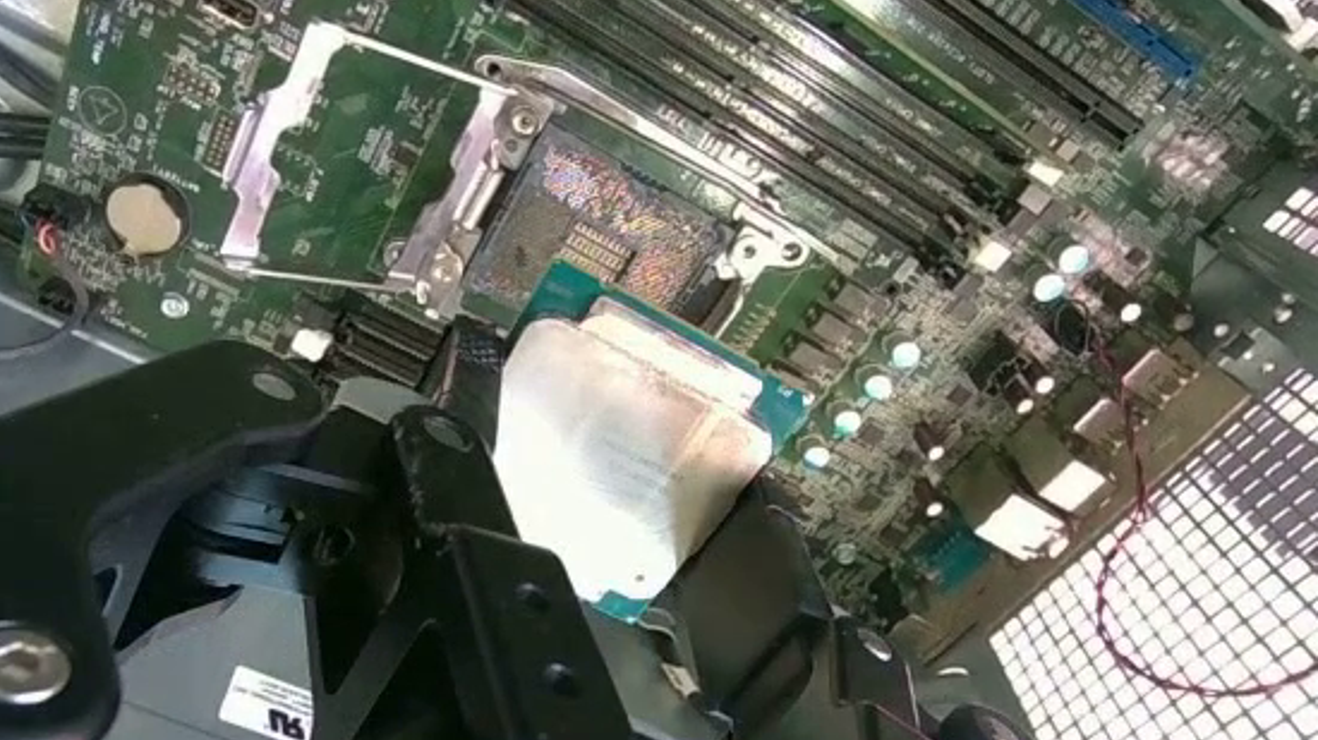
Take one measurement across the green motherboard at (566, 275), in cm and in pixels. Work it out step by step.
True span: about 31.6 cm
Edge pixels: (82, 275), (1192, 275)
Span in the image = 1192 - 82 = 1110 px
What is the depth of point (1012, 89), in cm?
23.2
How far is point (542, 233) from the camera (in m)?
0.259
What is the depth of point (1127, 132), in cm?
23.4
